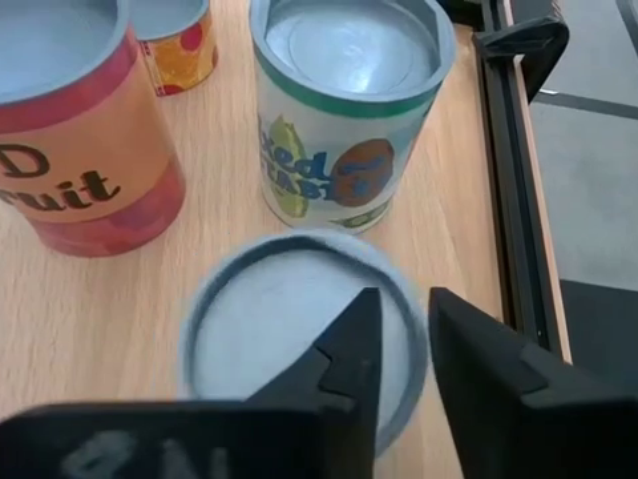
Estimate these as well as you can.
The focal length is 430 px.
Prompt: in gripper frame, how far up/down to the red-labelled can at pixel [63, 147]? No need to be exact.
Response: 38 mm up

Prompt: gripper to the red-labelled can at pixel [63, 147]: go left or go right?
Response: left

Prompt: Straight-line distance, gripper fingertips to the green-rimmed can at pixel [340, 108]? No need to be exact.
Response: about 58 mm

